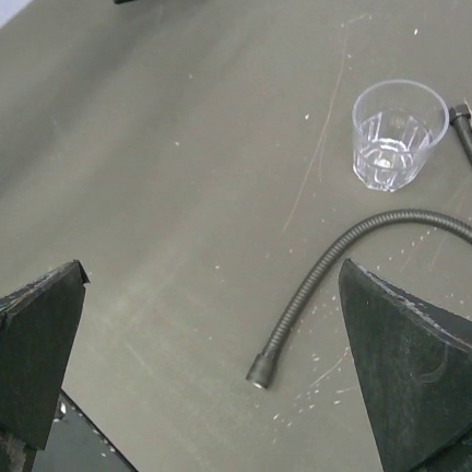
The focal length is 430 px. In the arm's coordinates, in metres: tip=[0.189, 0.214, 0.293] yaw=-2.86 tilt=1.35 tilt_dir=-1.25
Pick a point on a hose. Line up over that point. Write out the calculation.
Hose: at (299, 303)
Where the gripper would land: (261, 371)
Gap right in the picture ≈ 0.039 m
Gap up in the picture ≈ 0.062 m
Picture right, in the arm's axes = (cos(yaw), sin(yaw)) = (cos(-2.86), sin(-2.86)) = (-0.961, -0.278)
Picture up, in the arm's axes = (-sin(yaw), cos(yaw)) = (0.278, -0.961)
Move = gap right × picture right + gap up × picture up = 0.039 × (-0.961, -0.278) + 0.062 × (0.278, -0.961) = (-0.020, -0.070) m
Goal = tip + move = (0.189, 0.214) + (-0.020, -0.070) = (0.169, 0.144) m
Length of the move = √((-0.020)² + (-0.070)²) = 0.073 m
Lined up already (within 0.02 m)? 0.073 ≥ 0.02, so no
